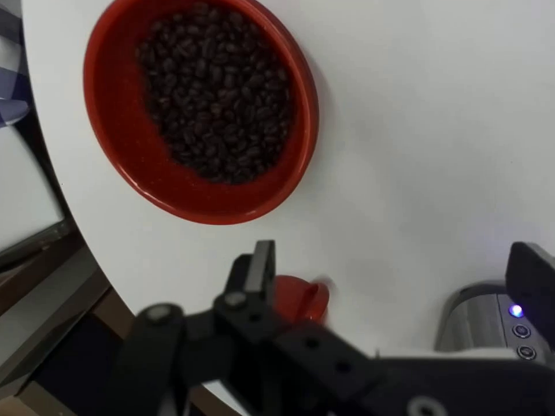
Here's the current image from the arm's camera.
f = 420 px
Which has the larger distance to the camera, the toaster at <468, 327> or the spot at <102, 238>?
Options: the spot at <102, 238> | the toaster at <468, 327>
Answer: the spot at <102, 238>
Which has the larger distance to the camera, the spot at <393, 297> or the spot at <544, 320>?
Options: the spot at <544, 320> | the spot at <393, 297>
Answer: the spot at <393, 297>
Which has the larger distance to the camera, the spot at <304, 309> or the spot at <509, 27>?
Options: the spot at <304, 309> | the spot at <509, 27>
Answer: the spot at <304, 309>
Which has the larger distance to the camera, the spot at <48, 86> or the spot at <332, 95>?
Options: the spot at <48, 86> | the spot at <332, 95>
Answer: the spot at <48, 86>
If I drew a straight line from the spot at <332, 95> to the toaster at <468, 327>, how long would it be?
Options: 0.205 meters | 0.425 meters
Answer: 0.205 meters
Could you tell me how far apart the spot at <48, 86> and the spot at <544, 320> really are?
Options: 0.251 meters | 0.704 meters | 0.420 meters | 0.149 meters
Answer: 0.420 meters
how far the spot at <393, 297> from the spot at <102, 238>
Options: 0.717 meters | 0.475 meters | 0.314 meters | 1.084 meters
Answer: 0.314 meters
